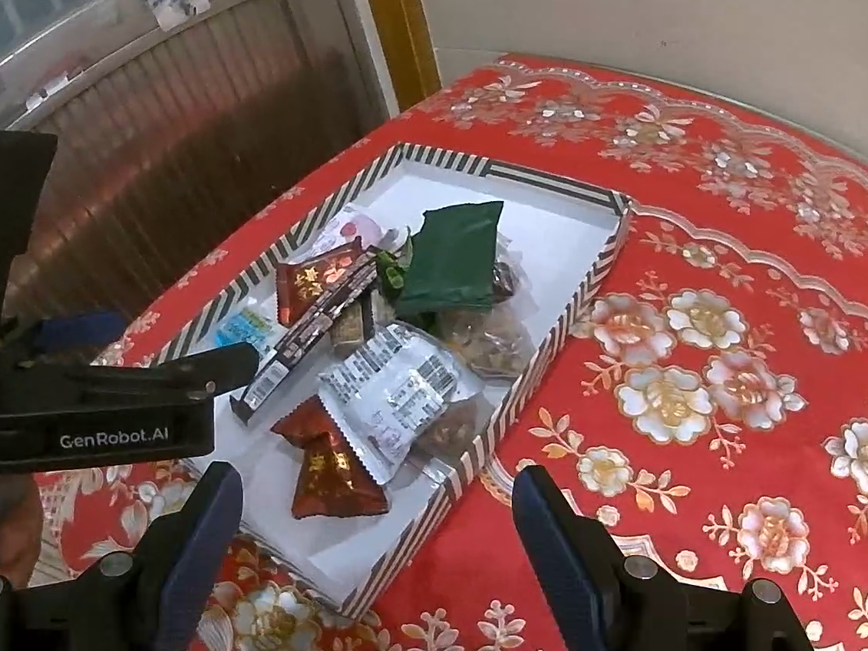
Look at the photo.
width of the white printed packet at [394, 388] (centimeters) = 6.2
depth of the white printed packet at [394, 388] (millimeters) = 226
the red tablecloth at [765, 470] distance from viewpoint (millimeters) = 194
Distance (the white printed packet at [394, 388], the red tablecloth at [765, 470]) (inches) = 8.6
